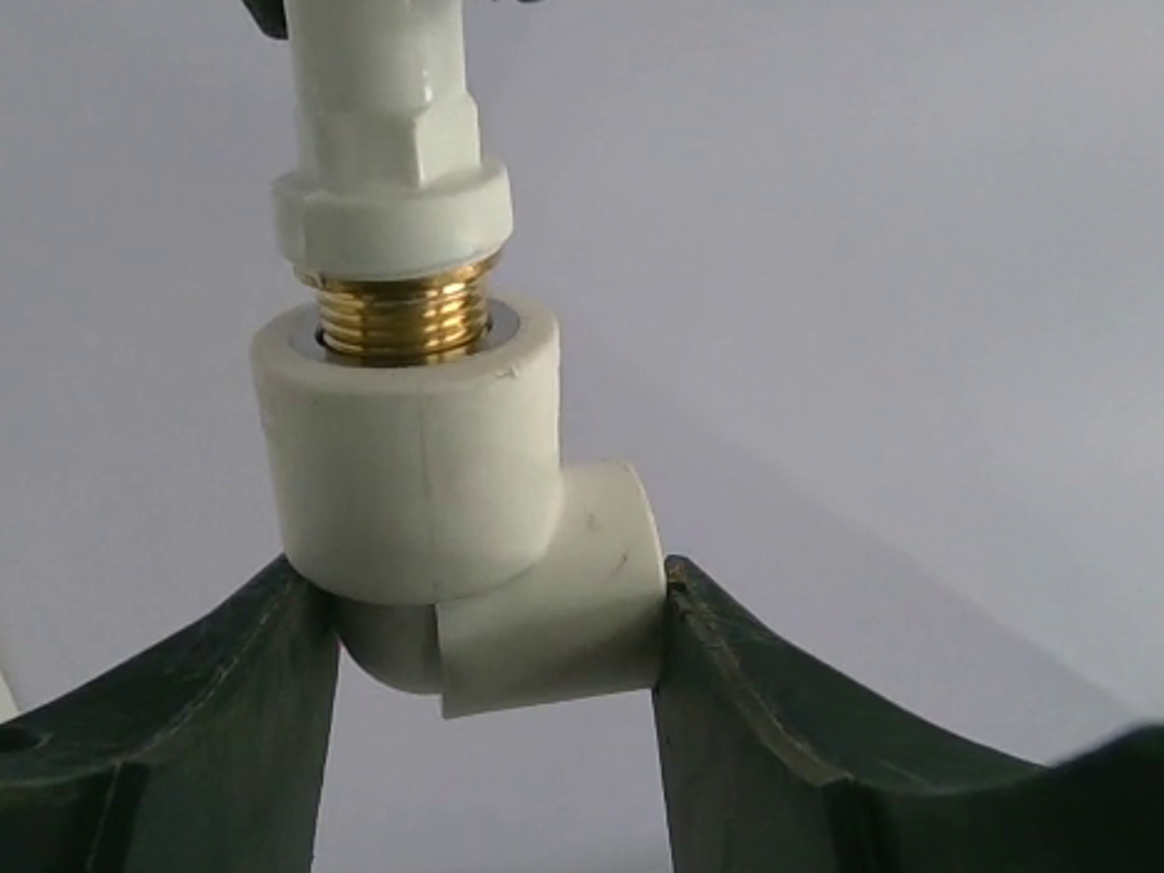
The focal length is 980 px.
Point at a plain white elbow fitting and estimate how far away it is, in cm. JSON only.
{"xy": [493, 570], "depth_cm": 11.8}
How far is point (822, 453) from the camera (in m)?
0.74
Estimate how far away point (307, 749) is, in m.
0.12
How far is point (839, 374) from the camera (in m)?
0.72
